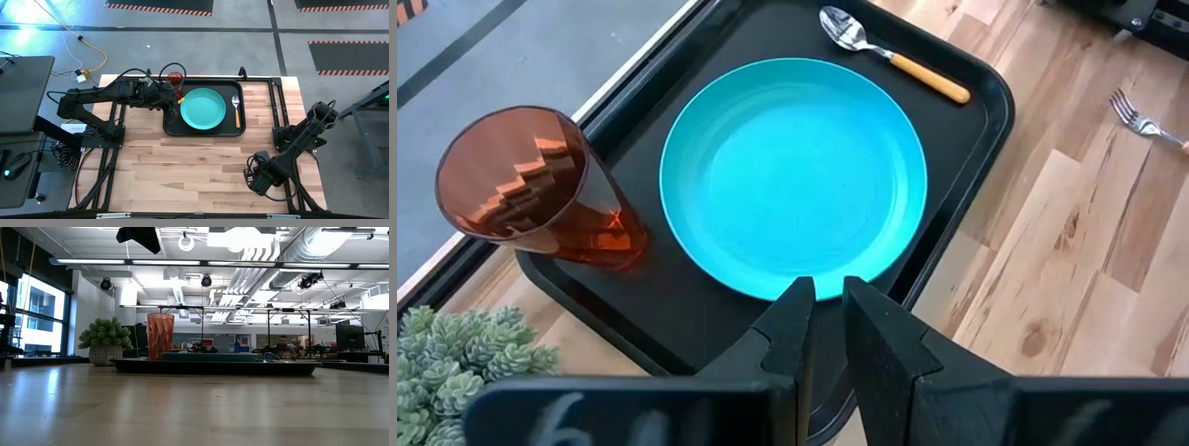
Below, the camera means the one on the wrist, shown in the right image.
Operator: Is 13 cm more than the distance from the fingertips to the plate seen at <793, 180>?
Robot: nope
